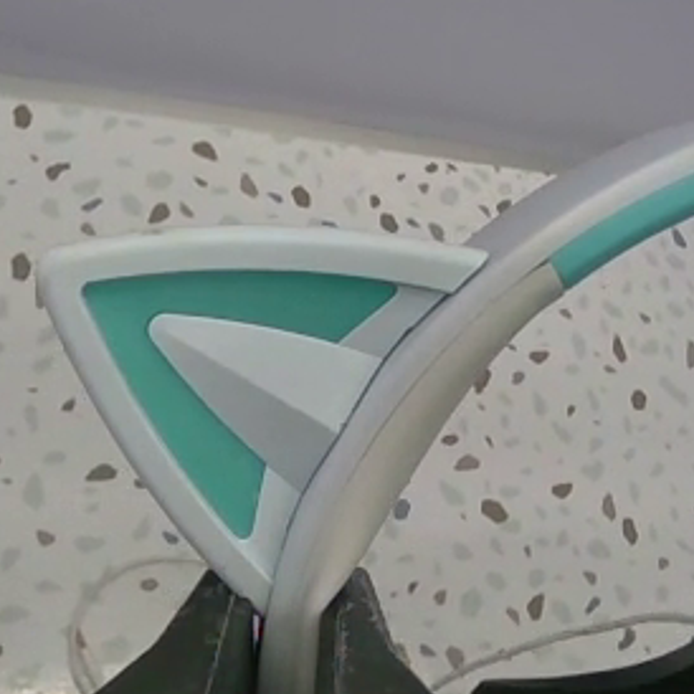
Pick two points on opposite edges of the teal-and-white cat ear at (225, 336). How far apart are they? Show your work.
Physical size ≈ 3.6 cm
Opposite edges: (82, 245), (347, 414)
Size in the image = √((347 − 82)² + (414 − 245)²) = 314 px
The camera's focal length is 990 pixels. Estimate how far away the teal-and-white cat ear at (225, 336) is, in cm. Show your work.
Depth = focal length × physical size / size in the image = 990 × 3.6 / 314 = 11.4 cm
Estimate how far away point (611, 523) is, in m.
0.72
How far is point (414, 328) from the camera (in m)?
0.12
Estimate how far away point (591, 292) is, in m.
0.81
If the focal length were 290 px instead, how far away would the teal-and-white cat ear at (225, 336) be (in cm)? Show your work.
Depth = focal length × physical size / size in the image = 290 × 3.6 / 314 = 3.3 cm
